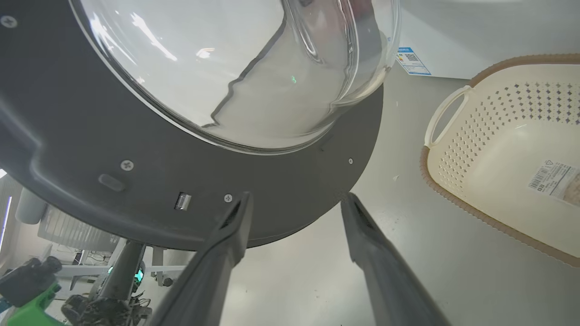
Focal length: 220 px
Does the gap between the lens and the spot at pixel (419, 52) exceed 70 centimetres? Answer yes or no.
no
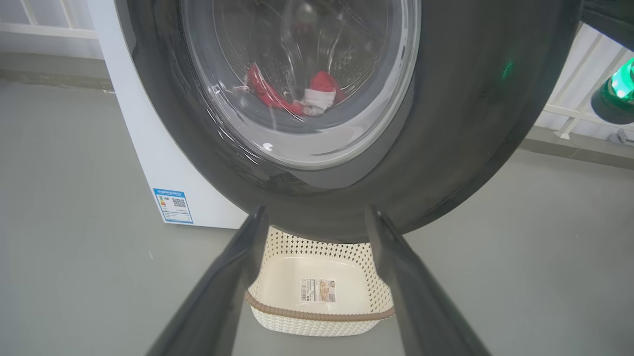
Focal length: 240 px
Does the gap between the lens and the spot at pixel (550, 148) exceed 200 centimetres? Answer yes or no.
no
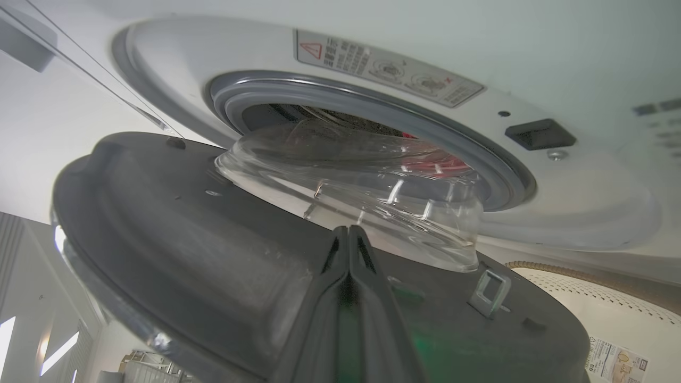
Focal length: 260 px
Does the gap between the lens and the spot at pixel (626, 270) exceed 20 centimetres? Answer yes or no.
yes
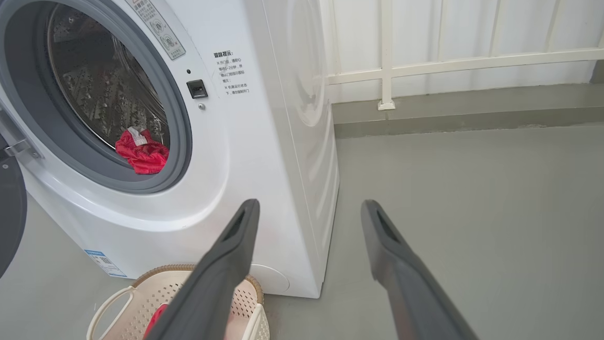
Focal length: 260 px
Does the gap between the lens and the spot at pixel (308, 174) exceed 24 centimetres? Answer yes or no.
yes
